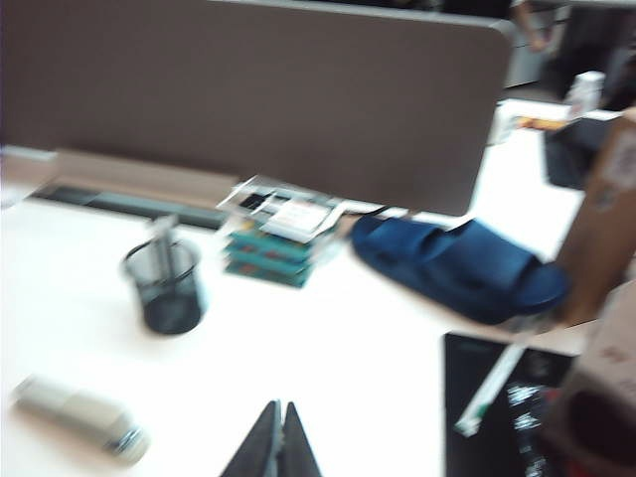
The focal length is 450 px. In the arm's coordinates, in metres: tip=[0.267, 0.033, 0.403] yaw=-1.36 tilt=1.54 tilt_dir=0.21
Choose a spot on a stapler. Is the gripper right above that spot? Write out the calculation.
Stapler: at (79, 417)
Spot straight below the gripper: below the image
Offset right in the image ≈ -0.217 m
Offset up in the image ≈ 0.206 m
Image right, in the arm's axes = (cos(yaw), sin(yaw)) = (cos(-1.36), sin(-1.36)) = (0.209, -0.978)
Image up, in the arm's axes = (-sin(yaw), cos(yaw)) = (0.978, 0.209)
Move = offset right × image right + offset up × image up = -0.217 × (0.209, -0.978) + 0.206 × (0.978, 0.209) = (0.156, 0.255) m
New position = tip + move = (0.267, 0.033) + (0.156, 0.255) = (0.423, 0.288) m
Length of the move = √(0.156² + 0.255²) = 0.299 m
Lined up (within 0.02 m)? 0.299 ≥ 0.02, so no
